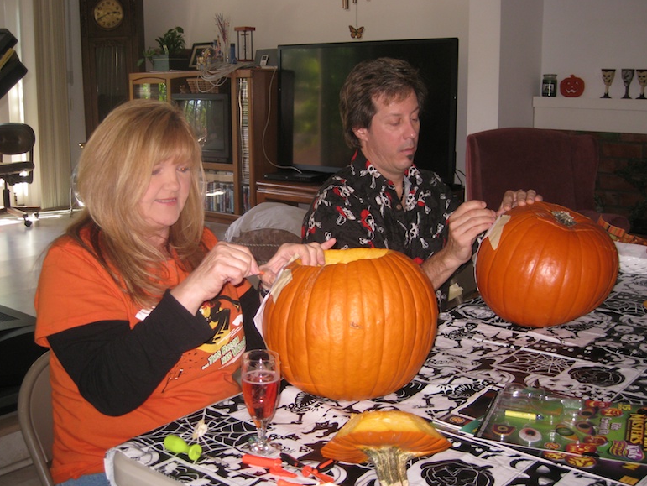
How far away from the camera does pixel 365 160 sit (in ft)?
6.64

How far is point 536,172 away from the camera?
132 inches

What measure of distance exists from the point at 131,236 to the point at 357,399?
0.53m

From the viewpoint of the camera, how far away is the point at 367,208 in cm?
194

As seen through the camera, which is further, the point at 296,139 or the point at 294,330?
the point at 296,139

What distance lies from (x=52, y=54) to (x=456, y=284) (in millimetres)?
6154

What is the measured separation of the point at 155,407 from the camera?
127 centimetres

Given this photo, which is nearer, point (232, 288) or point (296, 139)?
point (232, 288)

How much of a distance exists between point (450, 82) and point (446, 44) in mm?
254

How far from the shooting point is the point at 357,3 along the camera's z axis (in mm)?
5459

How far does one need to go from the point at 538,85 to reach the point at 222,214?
10.4ft

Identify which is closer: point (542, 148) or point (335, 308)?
point (335, 308)

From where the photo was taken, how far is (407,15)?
204 inches

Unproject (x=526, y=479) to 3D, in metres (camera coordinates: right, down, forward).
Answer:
(0.26, 0.30, 0.88)

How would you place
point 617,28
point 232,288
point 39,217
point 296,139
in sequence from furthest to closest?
point 39,217 → point 296,139 → point 617,28 → point 232,288

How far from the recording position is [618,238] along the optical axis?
1.98m

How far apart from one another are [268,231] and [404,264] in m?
1.39

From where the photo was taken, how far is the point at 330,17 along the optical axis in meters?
5.67

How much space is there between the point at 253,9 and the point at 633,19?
3.31 m

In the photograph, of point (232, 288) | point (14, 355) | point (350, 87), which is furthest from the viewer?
point (14, 355)

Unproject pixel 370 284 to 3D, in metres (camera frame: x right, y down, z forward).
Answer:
(0.08, 0.07, 1.15)

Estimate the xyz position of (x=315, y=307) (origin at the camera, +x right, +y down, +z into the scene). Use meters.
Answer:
(-0.01, 0.11, 1.14)

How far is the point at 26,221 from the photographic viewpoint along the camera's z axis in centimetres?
655
